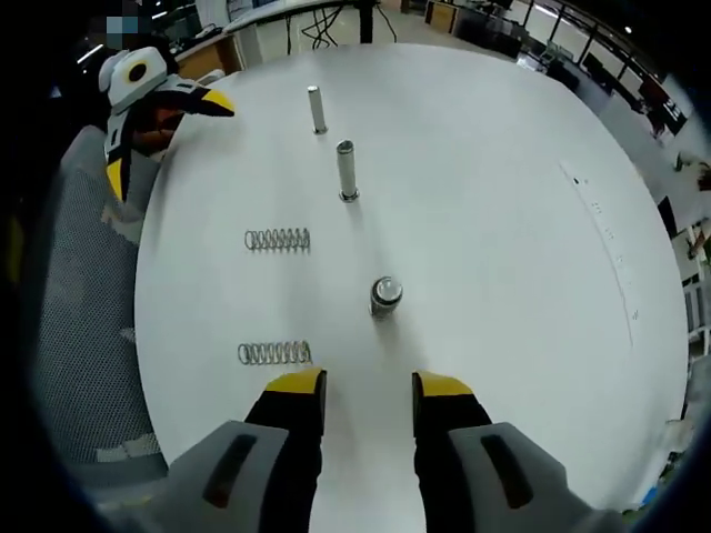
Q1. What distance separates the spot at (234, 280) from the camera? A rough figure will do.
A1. The camera is separated from the spot at (234, 280) by 17 cm.

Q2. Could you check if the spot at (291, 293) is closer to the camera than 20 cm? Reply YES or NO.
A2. YES

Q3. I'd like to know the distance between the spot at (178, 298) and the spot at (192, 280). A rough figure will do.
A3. The actual distance between the spot at (178, 298) and the spot at (192, 280) is close to 2 cm.

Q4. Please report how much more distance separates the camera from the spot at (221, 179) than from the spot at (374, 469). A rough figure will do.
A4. Behind the spot at (374, 469), at a greater camera distance, sits the spot at (221, 179), by 8 cm.

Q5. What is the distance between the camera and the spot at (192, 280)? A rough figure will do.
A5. The camera is separated from the spot at (192, 280) by 17 cm.

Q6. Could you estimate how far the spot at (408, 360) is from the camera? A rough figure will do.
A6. The camera is separated from the spot at (408, 360) by 15 cm.

